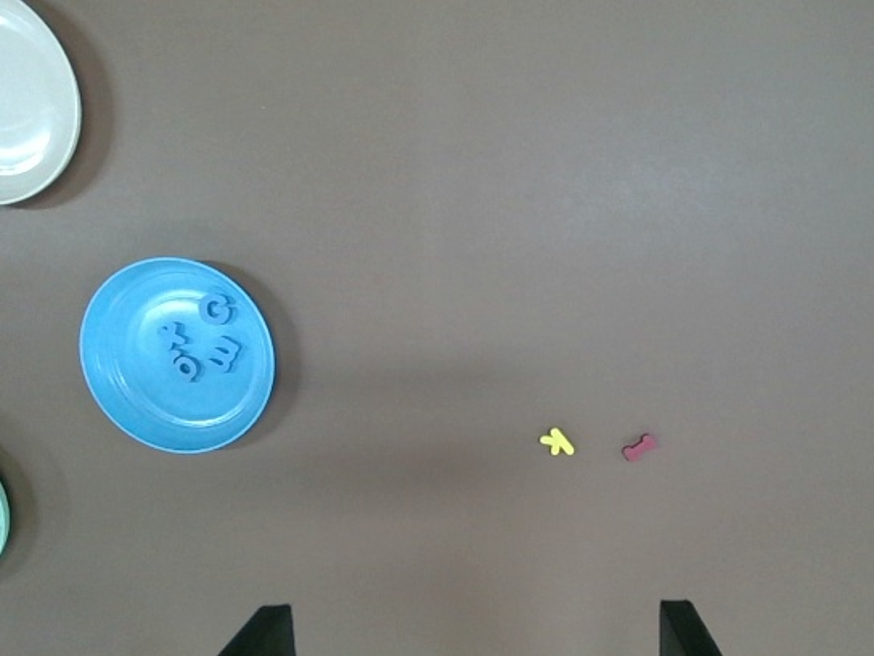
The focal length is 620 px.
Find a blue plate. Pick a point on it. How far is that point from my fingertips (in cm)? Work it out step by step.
Where the fingertips would meet: at (476, 613), depth ~ 16.4 cm
Blue plate: at (177, 352), depth ~ 63.3 cm
Forward = object depth - fingertip depth = 63.3 - 16.4 = 46.9 cm
Right of the fingertips ~ -33.8 cm
Down from the fingertips ~ -9.5 cm
Distance = sqrt(forward**2 + right**2 + down**2) = sqrt(46.9**2 + (-33.8)**2 + (-9.5)**2) = 58.6 cm
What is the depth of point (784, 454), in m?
0.65
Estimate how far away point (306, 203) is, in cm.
61.0
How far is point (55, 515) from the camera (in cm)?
68.3
